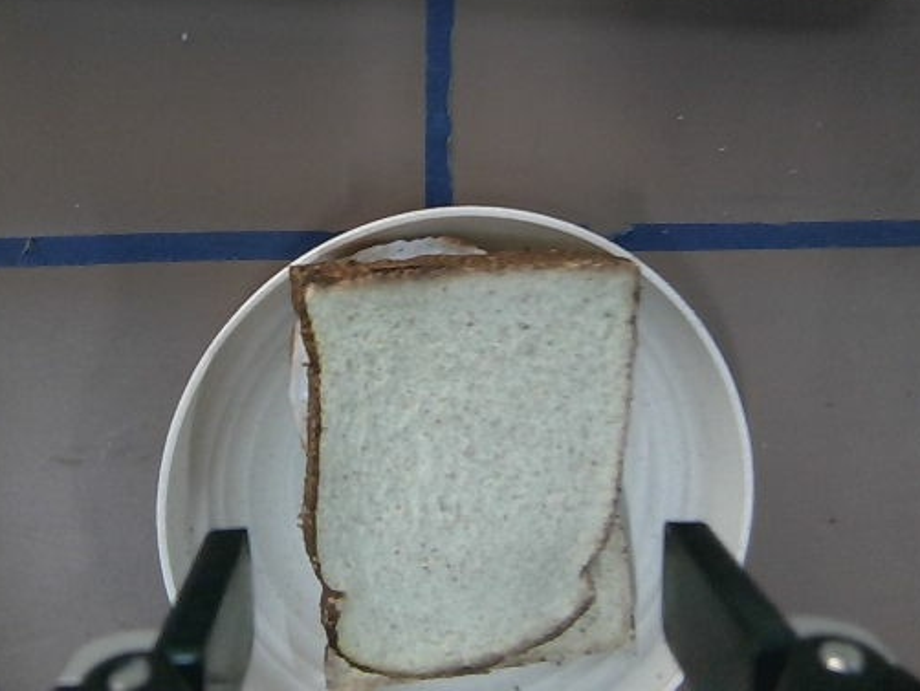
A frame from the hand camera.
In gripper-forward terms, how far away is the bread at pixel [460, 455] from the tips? about 9.4 cm
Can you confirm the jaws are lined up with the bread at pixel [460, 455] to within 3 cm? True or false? true
